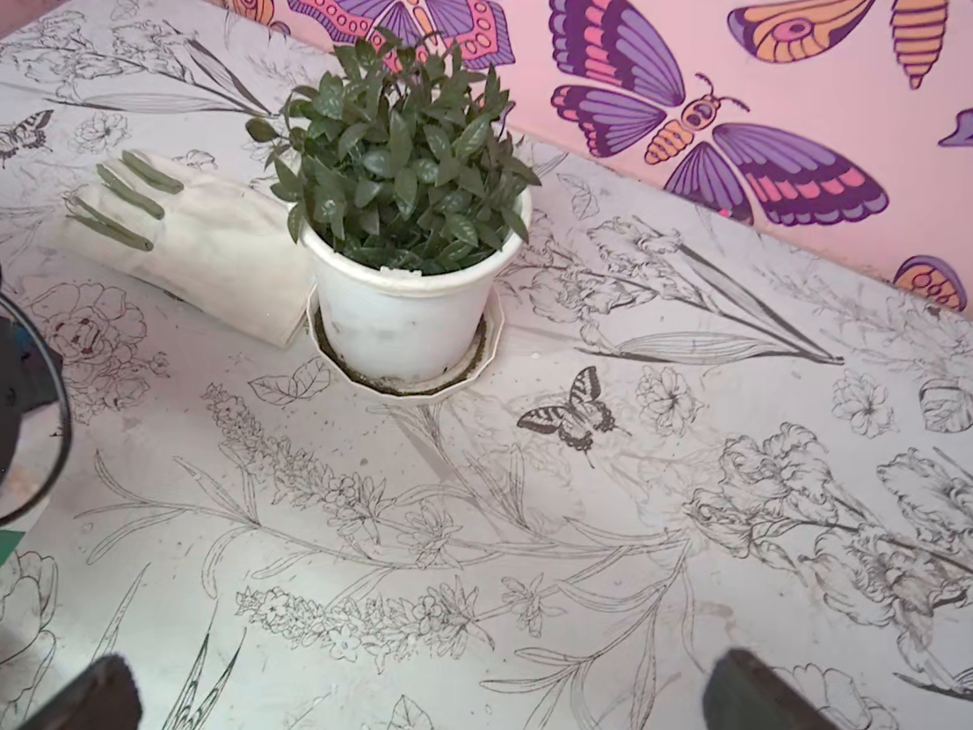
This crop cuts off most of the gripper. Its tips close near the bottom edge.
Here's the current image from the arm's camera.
<question>How far in front of the tool tip does the round white plastic plant pot located at 397,319 sit along the approach axis, ignoring sideways offset, in centimeters? No need to be exact. Return JSON.</question>
<answer>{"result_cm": 31}</answer>
<question>In image terms, is the round white plastic plant pot located at 397,319 left of the end effector? Return JSON.</question>
<answer>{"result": true}</answer>
